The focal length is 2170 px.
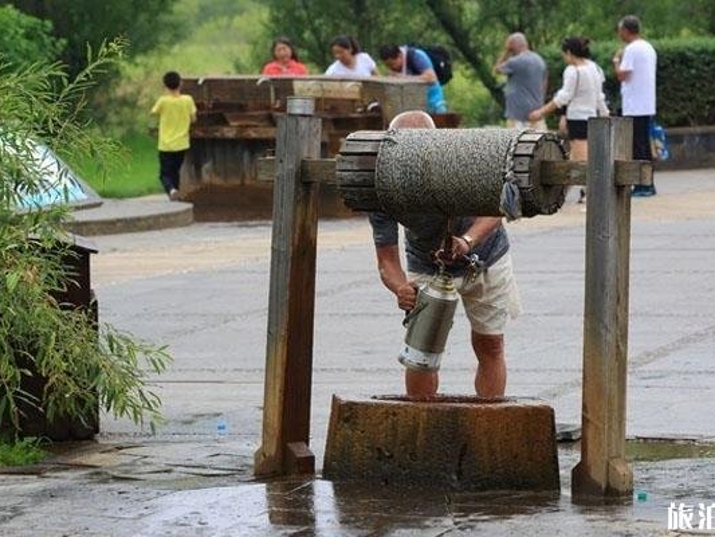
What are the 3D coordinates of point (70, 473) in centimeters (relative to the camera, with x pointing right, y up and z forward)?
(-113, -81, 854)

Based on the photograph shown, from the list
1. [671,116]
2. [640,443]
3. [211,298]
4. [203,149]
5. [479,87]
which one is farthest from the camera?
[479,87]

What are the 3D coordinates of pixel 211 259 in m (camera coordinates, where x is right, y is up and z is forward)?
(-1.21, 0.07, 17.89)

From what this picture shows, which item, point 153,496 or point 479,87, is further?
point 479,87

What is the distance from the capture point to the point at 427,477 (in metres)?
7.88

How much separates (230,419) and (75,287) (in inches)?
48.7

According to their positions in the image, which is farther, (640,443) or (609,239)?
(640,443)

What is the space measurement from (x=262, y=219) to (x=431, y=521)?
14918 millimetres

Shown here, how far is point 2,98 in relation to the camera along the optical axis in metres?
8.65

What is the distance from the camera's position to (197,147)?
901 inches

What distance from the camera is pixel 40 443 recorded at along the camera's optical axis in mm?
9331

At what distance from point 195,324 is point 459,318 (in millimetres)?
1691

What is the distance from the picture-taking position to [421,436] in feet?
25.9

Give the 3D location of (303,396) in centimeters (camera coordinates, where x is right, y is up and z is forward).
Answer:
(-21, -50, 839)

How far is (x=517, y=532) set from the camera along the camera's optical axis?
23.0 feet

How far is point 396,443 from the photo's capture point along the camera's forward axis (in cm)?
794

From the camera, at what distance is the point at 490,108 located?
3209 cm

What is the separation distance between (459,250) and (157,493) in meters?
1.53

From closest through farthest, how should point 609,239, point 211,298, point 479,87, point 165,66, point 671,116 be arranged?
point 609,239 → point 211,298 → point 671,116 → point 479,87 → point 165,66

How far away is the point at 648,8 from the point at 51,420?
23.6 meters

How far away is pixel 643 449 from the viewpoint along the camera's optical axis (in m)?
8.87

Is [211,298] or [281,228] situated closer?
[281,228]

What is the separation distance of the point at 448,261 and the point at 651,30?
24.1m
